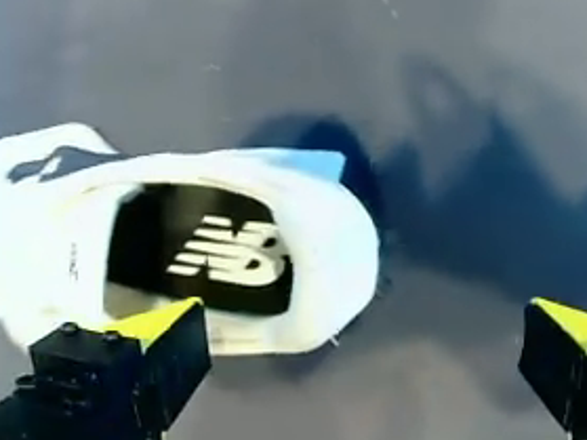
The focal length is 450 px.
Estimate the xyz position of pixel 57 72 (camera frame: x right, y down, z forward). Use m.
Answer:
(-0.156, -0.085, 0.248)

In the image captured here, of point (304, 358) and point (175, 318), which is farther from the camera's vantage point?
point (304, 358)

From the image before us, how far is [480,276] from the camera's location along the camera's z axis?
0.747 feet

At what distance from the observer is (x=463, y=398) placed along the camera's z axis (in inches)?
9.26

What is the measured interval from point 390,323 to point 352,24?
0.541 ft

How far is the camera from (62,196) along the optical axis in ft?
0.511

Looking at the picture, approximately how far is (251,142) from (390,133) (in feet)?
0.243

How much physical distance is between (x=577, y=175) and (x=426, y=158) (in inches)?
3.62

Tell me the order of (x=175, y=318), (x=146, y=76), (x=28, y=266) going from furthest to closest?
(x=146, y=76) > (x=28, y=266) > (x=175, y=318)

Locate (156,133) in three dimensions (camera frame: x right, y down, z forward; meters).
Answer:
(-0.079, -0.046, 0.242)

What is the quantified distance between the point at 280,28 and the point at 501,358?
22.7 centimetres

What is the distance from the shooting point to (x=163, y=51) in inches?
9.36

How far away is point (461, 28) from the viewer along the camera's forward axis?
216mm

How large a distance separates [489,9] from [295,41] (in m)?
0.113

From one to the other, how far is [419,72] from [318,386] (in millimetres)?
184

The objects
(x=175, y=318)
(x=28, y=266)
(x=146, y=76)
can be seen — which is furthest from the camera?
(x=146, y=76)

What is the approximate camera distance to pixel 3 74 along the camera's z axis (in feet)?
0.833

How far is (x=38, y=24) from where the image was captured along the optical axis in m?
0.247

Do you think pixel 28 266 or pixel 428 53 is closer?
pixel 28 266

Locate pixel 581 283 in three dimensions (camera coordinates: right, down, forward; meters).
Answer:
(0.165, 0.044, 0.221)

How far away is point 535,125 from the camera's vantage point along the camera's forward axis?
0.710 feet

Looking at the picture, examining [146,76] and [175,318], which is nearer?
[175,318]

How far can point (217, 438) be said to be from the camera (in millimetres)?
256
